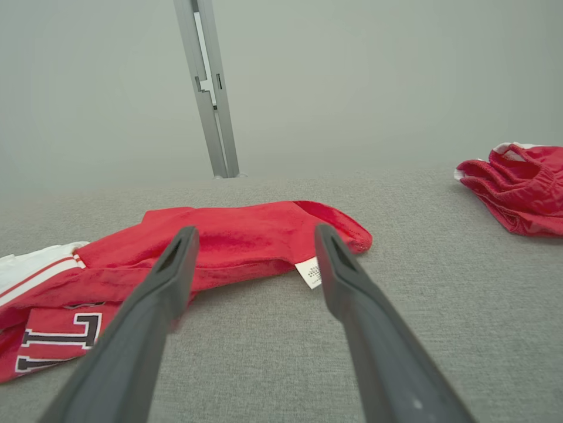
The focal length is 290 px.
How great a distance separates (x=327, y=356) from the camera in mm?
204

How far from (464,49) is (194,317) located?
76.4cm

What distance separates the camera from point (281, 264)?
25.5 cm

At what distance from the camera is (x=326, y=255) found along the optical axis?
0.095 metres

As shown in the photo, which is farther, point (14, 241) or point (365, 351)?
point (14, 241)

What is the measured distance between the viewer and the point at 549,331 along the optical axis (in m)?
0.213

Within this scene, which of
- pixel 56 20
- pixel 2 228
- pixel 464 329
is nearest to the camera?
pixel 464 329

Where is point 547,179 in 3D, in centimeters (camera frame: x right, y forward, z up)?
(24.4, 28.7, 2.9)

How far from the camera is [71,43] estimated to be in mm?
632

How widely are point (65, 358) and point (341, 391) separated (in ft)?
0.655

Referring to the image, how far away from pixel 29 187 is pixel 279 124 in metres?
0.819

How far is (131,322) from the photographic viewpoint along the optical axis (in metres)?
0.066

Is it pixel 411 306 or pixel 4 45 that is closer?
pixel 411 306

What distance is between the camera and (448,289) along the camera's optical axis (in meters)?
0.246

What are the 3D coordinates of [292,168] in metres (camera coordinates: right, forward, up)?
(0.029, 0.798, 0.117)

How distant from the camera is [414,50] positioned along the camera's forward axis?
2.155ft

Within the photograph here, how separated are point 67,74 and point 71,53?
55 mm

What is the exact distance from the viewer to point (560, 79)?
685 millimetres

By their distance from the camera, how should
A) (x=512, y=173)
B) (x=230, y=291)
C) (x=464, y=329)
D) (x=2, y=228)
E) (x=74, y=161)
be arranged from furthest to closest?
(x=74, y=161), (x=2, y=228), (x=512, y=173), (x=230, y=291), (x=464, y=329)

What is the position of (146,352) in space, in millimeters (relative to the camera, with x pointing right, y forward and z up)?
(-31, 63, -33)

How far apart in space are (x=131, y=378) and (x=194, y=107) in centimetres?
75.0

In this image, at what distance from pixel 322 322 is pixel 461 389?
9.1 centimetres

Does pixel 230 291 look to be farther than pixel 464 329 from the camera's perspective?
Yes
